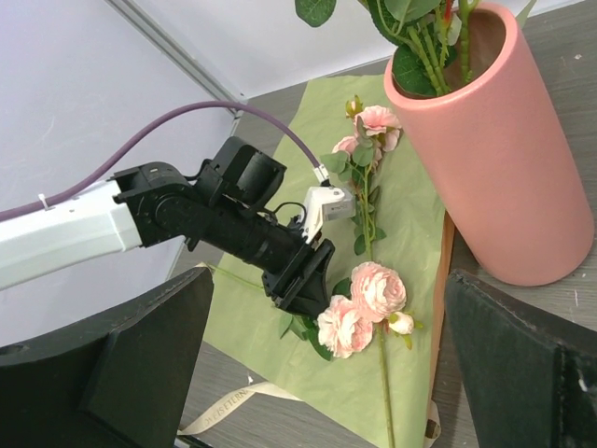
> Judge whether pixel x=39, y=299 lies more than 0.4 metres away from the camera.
Yep.
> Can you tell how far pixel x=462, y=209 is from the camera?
Around 32.2 centimetres.
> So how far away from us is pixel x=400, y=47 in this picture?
Around 25.7 centimetres.
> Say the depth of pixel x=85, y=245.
Around 37.5 centimetres.
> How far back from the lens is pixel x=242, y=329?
Around 64.3 centimetres.
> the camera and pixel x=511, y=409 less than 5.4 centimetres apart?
Nope.
